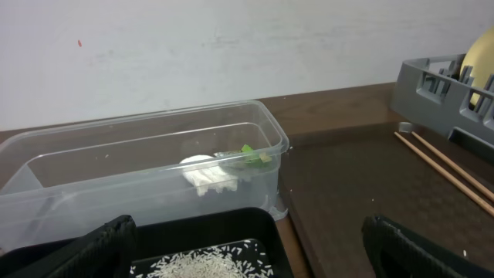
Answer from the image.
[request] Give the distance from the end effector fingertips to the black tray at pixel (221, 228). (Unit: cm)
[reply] 18.5 centimeters
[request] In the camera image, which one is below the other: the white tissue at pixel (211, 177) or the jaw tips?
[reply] the jaw tips
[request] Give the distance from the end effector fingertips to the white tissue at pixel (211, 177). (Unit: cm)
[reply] 16.8 centimeters
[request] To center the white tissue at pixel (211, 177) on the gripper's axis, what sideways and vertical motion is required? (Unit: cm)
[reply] left: 3.8 centimeters; down: 7.8 centimeters
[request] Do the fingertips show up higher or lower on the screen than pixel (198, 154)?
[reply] lower
